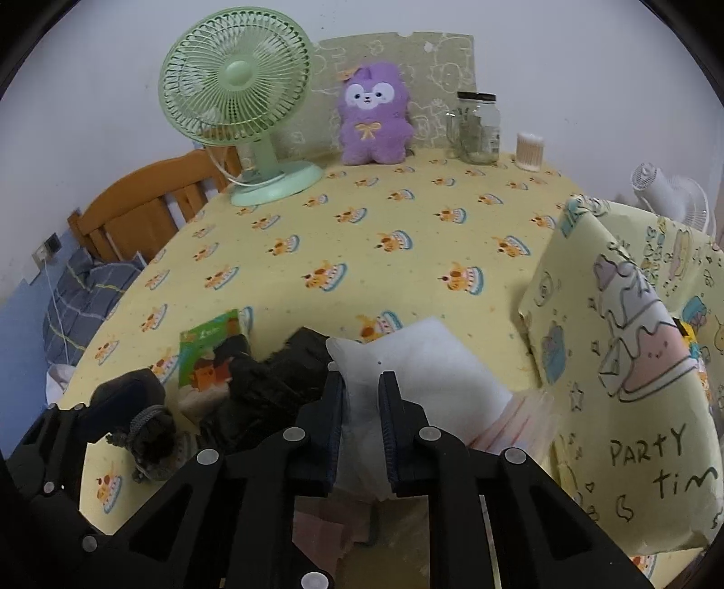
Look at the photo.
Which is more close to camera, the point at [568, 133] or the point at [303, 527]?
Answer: the point at [303, 527]
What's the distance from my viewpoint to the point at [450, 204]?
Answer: ~31.1 centimetres
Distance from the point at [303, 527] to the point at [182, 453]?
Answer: ~9.9 centimetres
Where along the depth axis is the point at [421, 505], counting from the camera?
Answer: ~10.6 centimetres
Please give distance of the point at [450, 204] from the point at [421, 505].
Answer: ~31.3 centimetres
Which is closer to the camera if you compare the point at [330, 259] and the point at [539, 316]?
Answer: the point at [539, 316]
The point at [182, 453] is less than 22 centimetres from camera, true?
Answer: yes
